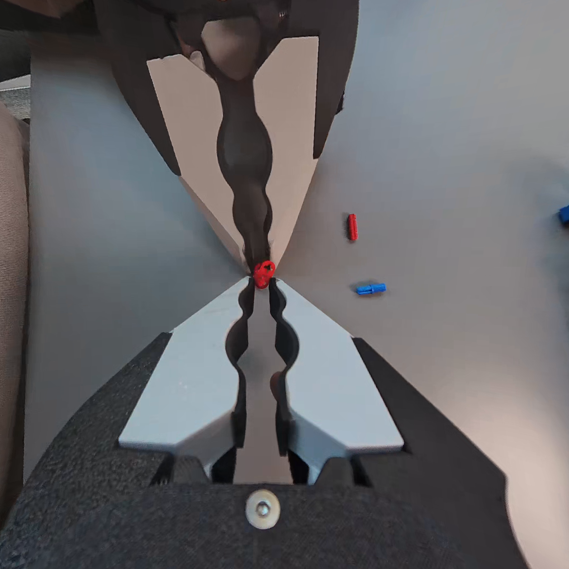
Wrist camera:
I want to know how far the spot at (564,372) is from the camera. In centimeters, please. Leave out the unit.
16.9
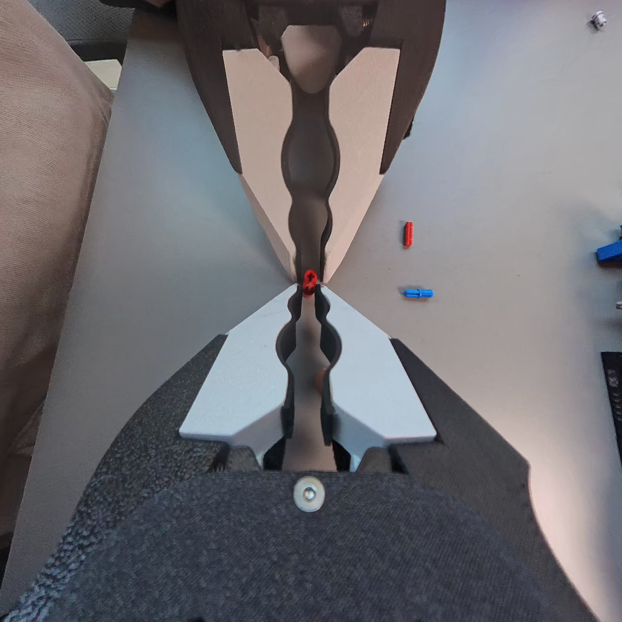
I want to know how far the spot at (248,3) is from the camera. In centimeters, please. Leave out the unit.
9.0
